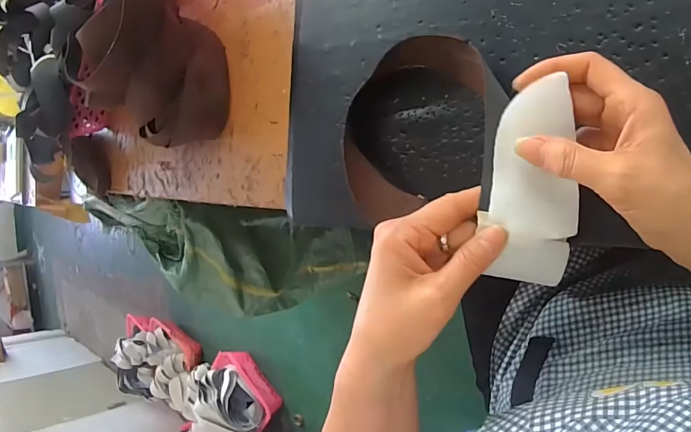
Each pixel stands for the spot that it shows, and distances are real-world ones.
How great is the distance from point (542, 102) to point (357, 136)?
22.8cm

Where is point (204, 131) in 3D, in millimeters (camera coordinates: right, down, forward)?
(-194, -109, 600)

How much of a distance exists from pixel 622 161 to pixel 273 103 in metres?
0.42

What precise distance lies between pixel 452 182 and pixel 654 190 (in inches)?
7.93

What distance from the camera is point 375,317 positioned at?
0.27 m

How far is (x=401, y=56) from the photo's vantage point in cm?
36.9

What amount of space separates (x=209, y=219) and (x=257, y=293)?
0.653ft

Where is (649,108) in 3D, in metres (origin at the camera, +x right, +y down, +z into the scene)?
(0.159, -0.057, 0.202)

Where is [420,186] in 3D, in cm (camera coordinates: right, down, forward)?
(6.6, -2.6, 40.2)

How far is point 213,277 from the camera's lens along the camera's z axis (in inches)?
38.71

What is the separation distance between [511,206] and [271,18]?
419mm

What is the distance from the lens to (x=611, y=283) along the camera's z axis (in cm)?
40.4

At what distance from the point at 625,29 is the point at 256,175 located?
0.44 metres

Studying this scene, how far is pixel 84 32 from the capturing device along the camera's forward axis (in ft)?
1.65

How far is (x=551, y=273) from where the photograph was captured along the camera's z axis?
0.28 meters

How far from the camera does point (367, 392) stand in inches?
11.74

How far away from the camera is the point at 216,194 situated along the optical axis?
0.63m

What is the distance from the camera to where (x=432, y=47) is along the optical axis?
348mm
